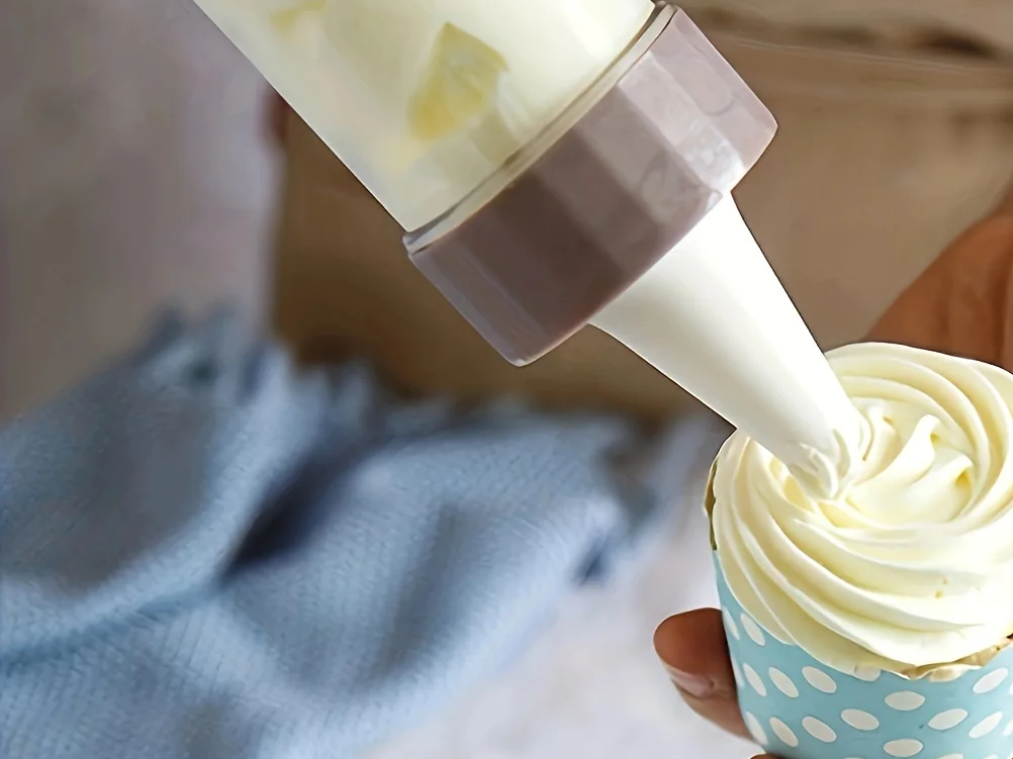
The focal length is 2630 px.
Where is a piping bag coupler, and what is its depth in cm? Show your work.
Location: (597, 191)
Opposite edges: (462, 313), (733, 70)
Size in pixels = √((733 - 462)² + (313 - 70)²) = 364 px
Actual size ≈ 4.9 cm
Distance from the camera = focal length · actual size / size in pixels = 2630 · 4.9 / 364 = 35.4 cm
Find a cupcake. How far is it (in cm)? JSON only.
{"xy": [903, 579], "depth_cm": 44.3}
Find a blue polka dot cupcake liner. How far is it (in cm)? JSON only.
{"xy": [889, 708], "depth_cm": 45.8}
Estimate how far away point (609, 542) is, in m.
0.724
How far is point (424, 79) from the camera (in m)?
0.347
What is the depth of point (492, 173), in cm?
35.4
